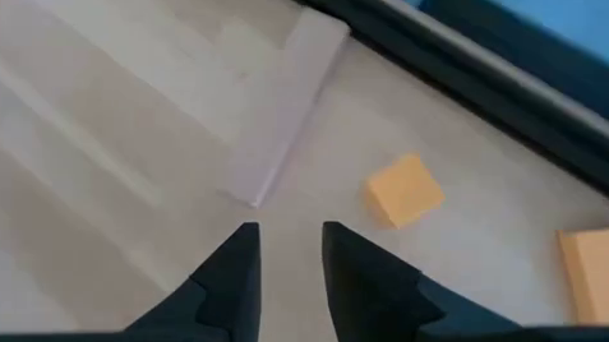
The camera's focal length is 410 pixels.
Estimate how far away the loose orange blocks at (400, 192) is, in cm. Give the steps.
Actual size ≈ 3.0 cm
Edge pixels: (385, 167), (416, 218)
Apparent size = √((416 − 385)² + (218 − 167)²) = 60 px
Distance from the camera = focal length × actual size / apparent size = 410 × 3.0 / 60 = 20.5 cm
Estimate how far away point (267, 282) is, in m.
0.242
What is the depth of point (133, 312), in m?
0.250
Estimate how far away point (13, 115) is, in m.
0.286
